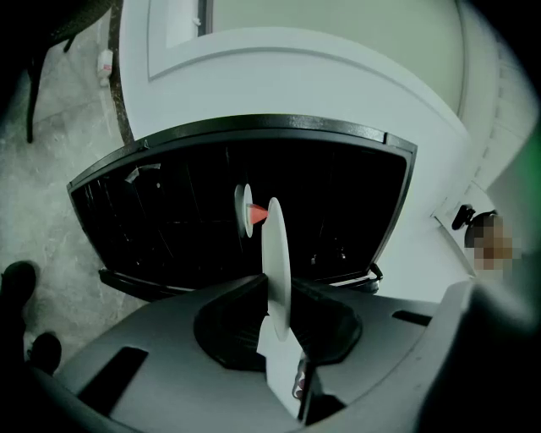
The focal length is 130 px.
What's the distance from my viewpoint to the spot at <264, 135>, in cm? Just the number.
15.0

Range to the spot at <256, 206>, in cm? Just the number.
32.2

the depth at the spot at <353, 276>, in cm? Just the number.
30.8

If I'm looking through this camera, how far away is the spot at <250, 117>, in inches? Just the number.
5.4

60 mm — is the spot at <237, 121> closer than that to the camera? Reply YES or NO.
NO

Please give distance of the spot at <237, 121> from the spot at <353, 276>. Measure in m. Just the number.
0.438

